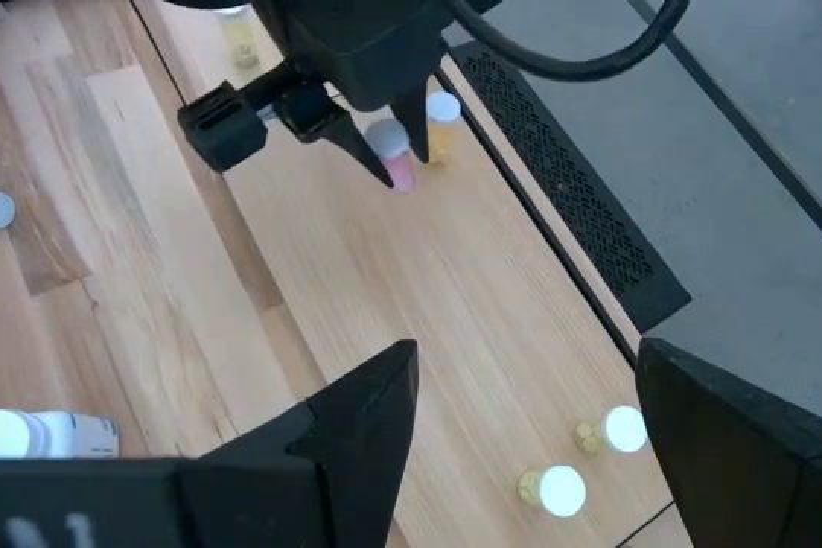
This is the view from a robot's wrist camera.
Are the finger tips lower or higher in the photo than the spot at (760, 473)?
In the photo, the finger tips appear higher than the spot at (760, 473).

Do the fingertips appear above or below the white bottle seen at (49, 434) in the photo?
In the photo, the fingertips are above the white bottle seen at (49, 434).

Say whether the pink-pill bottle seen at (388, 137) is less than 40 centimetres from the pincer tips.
yes

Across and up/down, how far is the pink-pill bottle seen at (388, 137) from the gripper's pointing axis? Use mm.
Shift 71 millimetres left and 29 millimetres up.

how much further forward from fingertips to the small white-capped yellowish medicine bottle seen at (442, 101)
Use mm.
Roughly 287 millimetres ahead of the tips.

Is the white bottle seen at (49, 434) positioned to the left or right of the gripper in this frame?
From what I can see, left.

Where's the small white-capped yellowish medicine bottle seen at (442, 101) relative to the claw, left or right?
Left, no doubt.

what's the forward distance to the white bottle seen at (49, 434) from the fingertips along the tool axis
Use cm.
Around 12.7 centimetres forward.

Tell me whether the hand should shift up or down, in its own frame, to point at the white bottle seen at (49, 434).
The gripper should go down.

